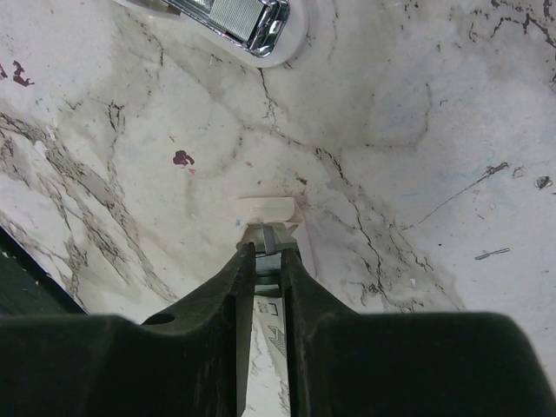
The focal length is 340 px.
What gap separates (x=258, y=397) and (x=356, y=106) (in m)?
0.203

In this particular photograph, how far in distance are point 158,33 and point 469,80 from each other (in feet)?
0.356

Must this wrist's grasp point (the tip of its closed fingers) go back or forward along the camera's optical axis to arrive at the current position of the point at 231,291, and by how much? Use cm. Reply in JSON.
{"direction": "back", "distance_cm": 5.5}

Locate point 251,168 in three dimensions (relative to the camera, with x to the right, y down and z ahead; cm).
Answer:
(-1.2, -1.7, 14.2)

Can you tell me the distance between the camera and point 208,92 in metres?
0.130

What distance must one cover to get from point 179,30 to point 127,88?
0.112 ft

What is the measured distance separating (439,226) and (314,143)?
6.0 centimetres

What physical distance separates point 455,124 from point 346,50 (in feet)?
0.147

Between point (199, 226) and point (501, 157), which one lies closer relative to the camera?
point (501, 157)

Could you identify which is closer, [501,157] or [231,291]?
[231,291]

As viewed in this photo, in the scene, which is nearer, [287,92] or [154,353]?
[154,353]

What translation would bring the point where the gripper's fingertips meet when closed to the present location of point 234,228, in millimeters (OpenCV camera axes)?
(-16, -11, 12)

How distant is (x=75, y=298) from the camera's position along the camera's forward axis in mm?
223

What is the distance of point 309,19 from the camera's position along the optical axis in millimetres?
110

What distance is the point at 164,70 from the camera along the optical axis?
0.130m

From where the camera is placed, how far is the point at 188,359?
48 mm

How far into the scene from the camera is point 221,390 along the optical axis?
7.0 centimetres

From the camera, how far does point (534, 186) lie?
0.119 m

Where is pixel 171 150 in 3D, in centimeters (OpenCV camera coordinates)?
(-4.7, -2.6, 14.7)

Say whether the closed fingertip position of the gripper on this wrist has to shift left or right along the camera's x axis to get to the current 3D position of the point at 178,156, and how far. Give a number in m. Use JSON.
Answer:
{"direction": "left", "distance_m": 0.039}

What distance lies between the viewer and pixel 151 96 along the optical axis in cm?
13.6

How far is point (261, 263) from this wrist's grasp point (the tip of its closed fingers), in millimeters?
5

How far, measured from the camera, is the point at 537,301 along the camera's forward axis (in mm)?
142

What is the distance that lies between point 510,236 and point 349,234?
0.061m

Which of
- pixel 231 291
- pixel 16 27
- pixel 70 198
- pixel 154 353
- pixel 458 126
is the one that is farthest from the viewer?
pixel 70 198

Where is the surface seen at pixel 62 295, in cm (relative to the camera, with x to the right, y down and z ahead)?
(-14.7, 5.7, 22.8)

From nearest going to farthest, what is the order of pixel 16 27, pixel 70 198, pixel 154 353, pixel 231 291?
pixel 154 353 → pixel 231 291 → pixel 16 27 → pixel 70 198
